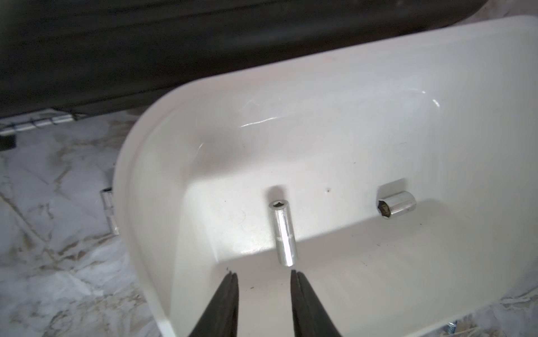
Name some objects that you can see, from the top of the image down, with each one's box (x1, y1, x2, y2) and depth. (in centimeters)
1. silver metal socket: [377, 191, 417, 219], 16.0 cm
2. silver metal socket: [269, 200, 297, 267], 15.7 cm

